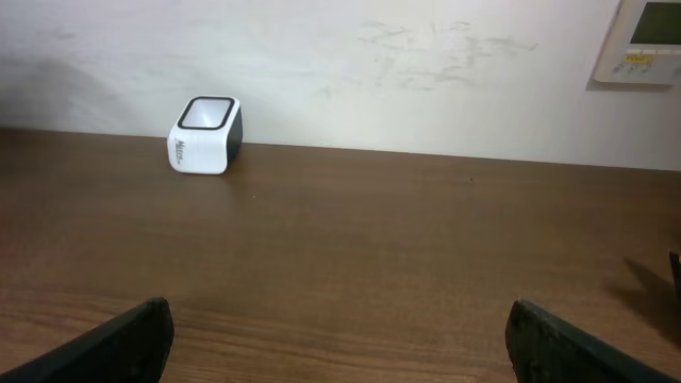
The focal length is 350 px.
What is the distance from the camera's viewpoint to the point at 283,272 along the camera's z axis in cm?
34.8

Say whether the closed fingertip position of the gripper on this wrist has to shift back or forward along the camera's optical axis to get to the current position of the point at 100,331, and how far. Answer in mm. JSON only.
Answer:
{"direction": "back", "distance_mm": 24}

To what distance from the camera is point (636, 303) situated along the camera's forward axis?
323mm

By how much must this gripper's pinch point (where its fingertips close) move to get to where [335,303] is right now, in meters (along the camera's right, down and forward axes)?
(-0.001, 0.068, 0.220)

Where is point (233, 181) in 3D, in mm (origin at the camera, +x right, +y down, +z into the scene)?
(-154, -13, 512)

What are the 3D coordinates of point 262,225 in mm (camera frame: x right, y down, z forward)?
(-91, 42, 419)

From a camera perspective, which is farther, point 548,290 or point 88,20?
point 88,20

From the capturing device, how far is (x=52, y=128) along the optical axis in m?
0.680

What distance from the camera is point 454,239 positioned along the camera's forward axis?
401mm

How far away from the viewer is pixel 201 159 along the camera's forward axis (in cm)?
51.3

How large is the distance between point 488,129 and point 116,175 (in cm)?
60.5

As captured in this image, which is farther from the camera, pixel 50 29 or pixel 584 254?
pixel 50 29

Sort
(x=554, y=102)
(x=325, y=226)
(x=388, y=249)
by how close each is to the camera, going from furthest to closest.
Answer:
(x=554, y=102) > (x=325, y=226) > (x=388, y=249)

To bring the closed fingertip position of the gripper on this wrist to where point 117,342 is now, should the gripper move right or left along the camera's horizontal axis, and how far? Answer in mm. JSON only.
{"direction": "left", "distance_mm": 46}

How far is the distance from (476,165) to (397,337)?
1.273ft

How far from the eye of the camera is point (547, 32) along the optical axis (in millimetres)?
511

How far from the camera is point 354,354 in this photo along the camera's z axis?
0.886ft

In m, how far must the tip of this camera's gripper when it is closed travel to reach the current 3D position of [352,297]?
0.236

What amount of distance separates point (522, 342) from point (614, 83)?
0.626 m

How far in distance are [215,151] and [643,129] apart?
0.686 meters

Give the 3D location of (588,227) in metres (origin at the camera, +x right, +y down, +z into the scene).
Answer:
(0.318, 0.046, 0.433)

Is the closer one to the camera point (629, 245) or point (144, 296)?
point (144, 296)

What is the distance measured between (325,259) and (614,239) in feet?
1.143

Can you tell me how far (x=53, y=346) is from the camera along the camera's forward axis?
26.9cm

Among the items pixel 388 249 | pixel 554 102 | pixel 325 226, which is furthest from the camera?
pixel 554 102

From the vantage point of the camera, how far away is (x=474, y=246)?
0.392 m

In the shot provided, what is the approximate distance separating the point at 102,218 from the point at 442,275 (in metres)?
0.406
